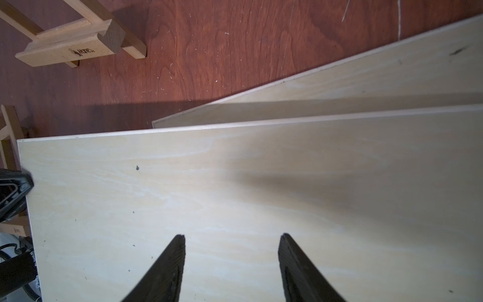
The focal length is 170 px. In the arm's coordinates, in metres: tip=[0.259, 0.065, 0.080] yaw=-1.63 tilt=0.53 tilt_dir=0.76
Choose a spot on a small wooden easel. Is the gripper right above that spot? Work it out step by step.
Small wooden easel: pixel (93, 37)
Spot straight below the gripper: (256, 210)
Offset right in the picture ≈ -0.158 m
Offset up in the picture ≈ 0.141 m
Picture right, in the arm's axes = (cos(yaw), sin(yaw)) = (cos(-1.63), sin(-1.63)) = (-0.059, -0.998)
Picture up, in the arm's axes = (-sin(yaw), cos(yaw)) = (0.998, -0.059)
Move = offset right · picture right + offset up · picture up = -0.158 · (-0.059, -0.998) + 0.141 · (0.998, -0.059) = (0.150, 0.149) m
Target = tip + move = (0.259, 0.065) + (0.150, 0.149) = (0.409, 0.214) m
Distance to move = √(0.150² + 0.149²) = 0.211 m
Lined up (within 0.02 m)? 0.211 ≥ 0.02, so no
